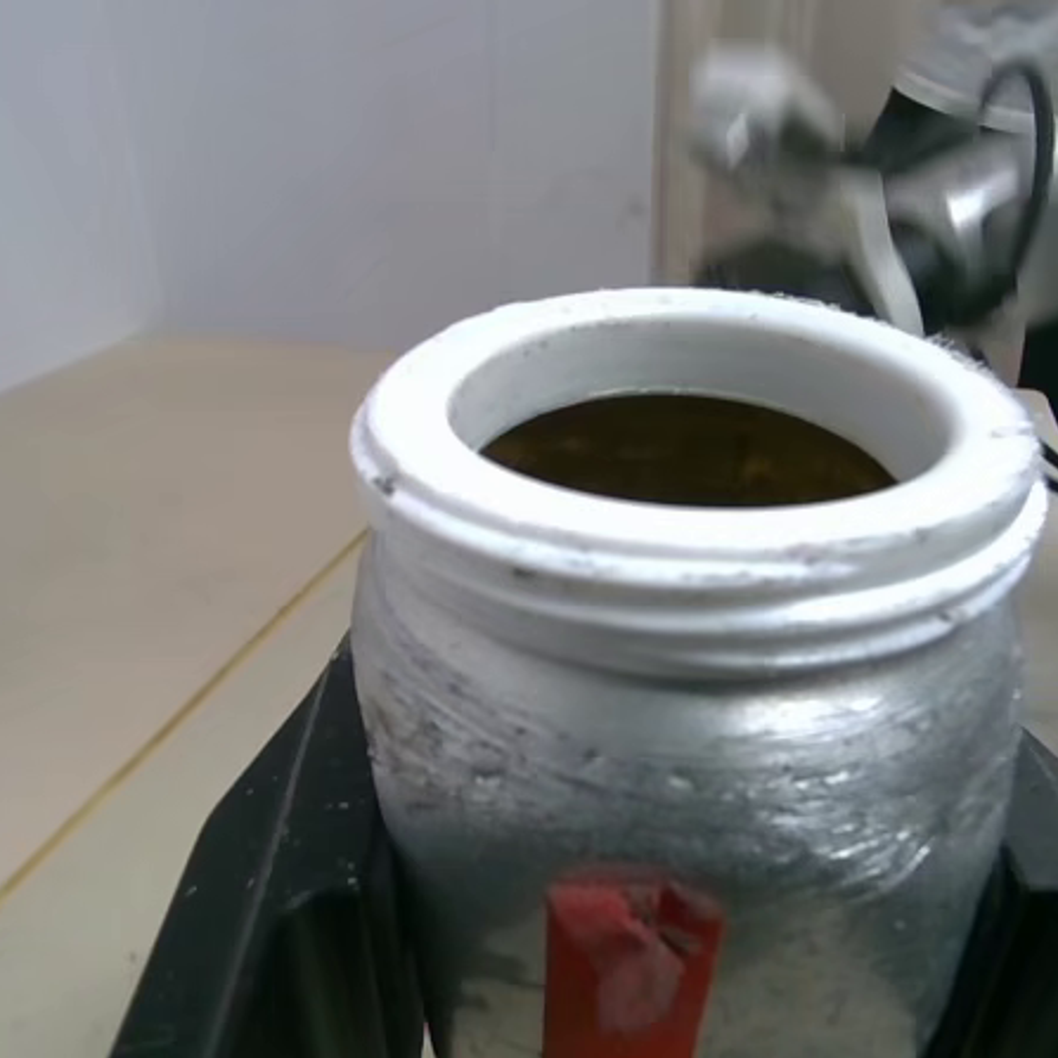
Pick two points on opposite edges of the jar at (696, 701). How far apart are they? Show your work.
Real span ≈ 4.2 cm
Endpoints: (358, 688), (1015, 714)
Apparent span = √((1015 − 358)² + (714 − 688)²) = 658 px
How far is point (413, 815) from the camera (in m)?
0.060
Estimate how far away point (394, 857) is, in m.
0.064
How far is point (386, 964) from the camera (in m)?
0.063
